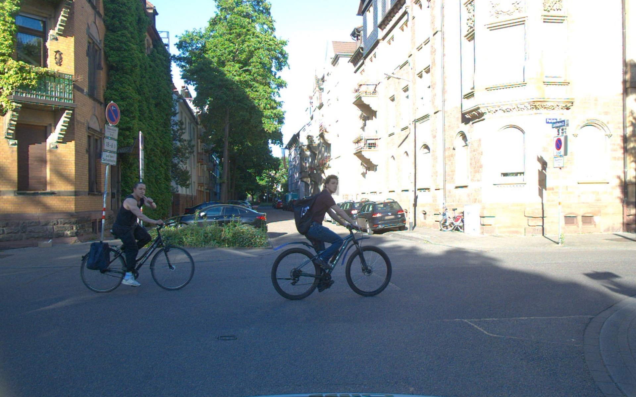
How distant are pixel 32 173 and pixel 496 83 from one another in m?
16.5

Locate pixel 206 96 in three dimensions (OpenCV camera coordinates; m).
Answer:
(-8.31, -6.69, 38.04)

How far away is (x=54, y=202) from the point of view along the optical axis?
17.6m

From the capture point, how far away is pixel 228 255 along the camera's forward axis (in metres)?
15.6

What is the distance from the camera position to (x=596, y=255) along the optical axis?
13049mm

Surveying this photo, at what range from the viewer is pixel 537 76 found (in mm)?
19110

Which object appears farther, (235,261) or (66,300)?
(235,261)

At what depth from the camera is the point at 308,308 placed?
7368mm

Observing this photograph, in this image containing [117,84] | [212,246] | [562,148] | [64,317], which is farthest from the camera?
[117,84]

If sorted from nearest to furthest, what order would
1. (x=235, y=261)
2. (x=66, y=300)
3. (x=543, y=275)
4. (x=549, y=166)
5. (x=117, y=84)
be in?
(x=66, y=300) < (x=543, y=275) < (x=235, y=261) < (x=549, y=166) < (x=117, y=84)

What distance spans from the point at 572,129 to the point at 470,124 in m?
3.90

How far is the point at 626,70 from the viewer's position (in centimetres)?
2001

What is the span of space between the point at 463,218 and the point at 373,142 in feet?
49.8

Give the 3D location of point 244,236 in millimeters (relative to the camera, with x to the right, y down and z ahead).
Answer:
(-2651, 1335, 18061)

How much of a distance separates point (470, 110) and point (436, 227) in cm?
604

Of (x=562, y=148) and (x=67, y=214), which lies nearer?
(x=562, y=148)

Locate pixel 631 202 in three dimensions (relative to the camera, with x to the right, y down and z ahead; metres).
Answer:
(11.45, 0.27, 19.86)

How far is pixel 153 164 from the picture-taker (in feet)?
103

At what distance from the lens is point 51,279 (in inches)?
418

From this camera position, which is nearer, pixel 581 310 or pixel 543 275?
pixel 581 310

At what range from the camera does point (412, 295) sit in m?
8.24

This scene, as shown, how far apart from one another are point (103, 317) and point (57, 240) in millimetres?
12183

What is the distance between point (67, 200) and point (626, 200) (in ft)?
65.5
